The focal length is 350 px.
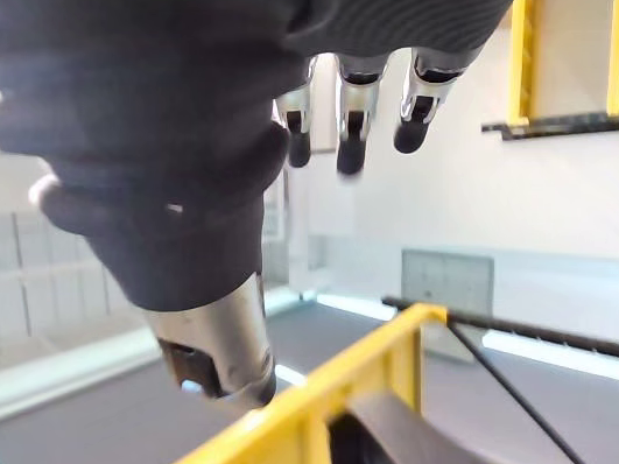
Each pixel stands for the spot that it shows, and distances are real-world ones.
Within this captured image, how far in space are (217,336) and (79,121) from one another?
0.04 m

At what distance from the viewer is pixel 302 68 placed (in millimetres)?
52

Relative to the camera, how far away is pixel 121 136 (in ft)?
0.14

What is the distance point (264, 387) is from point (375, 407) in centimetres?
5.0

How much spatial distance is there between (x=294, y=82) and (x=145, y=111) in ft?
0.07

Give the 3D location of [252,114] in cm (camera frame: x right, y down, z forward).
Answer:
(-0.8, -1.6, 4.7)

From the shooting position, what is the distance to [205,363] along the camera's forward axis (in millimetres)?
71

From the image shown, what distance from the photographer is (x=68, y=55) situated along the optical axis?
0.04 meters

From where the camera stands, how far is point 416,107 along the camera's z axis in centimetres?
15.0

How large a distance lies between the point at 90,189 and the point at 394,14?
0.05 metres

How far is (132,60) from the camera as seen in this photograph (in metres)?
0.04

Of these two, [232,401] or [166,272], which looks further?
[232,401]

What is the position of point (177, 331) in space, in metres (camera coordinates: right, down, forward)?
(-0.024, 0.018, 0.064)

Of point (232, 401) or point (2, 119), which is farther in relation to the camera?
point (232, 401)

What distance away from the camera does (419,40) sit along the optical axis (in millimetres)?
62

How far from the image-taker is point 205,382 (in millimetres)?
75

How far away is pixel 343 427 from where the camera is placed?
6.9cm

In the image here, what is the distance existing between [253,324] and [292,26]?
0.05 m

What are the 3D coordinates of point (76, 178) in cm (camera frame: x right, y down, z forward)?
(-3.0, -0.7, 4.5)
